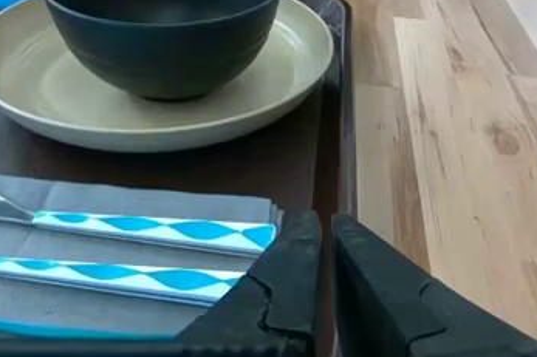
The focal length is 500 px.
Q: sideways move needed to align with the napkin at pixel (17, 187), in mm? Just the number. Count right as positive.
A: -153
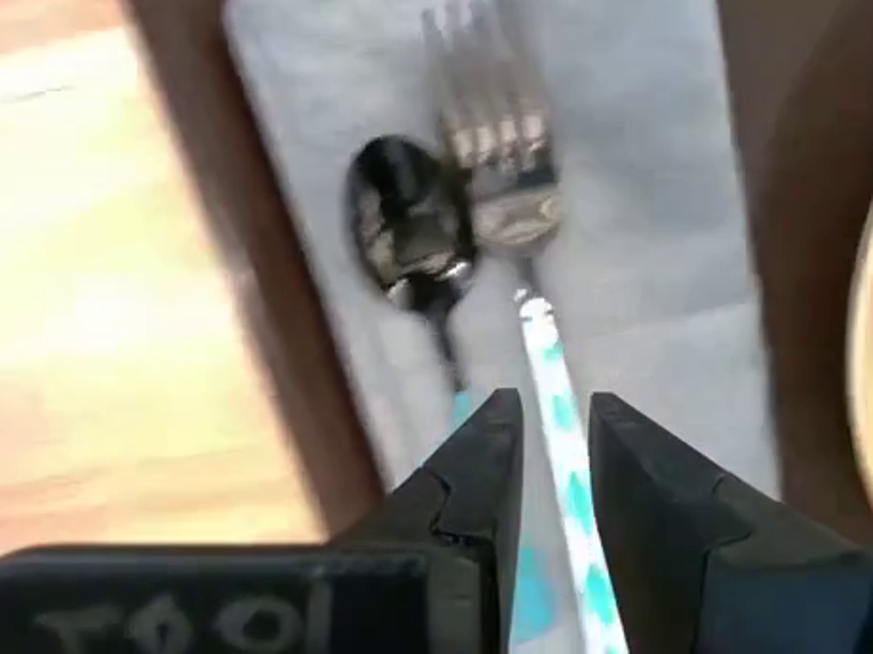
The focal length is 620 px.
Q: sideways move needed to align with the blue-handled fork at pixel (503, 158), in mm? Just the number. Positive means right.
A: -11
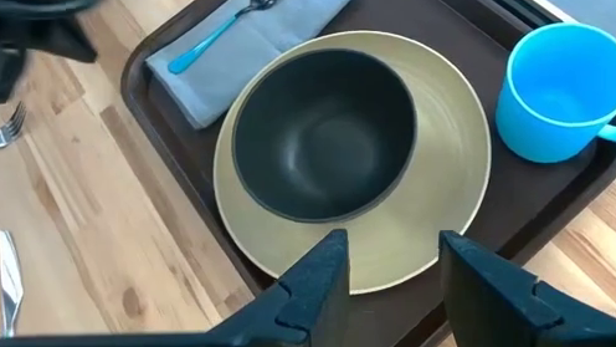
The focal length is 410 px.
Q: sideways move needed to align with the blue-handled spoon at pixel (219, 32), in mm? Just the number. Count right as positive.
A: -176
